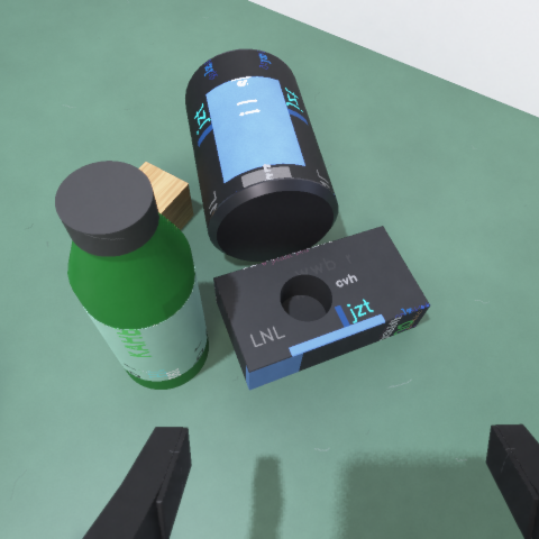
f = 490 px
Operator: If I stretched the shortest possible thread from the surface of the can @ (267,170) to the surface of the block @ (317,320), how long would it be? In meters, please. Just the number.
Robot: 0.008
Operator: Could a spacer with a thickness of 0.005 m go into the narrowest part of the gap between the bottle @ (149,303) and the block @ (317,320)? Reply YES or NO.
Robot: YES
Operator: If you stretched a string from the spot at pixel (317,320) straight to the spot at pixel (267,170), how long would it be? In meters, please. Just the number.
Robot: 0.081
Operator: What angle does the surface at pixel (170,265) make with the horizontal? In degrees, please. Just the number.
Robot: 69
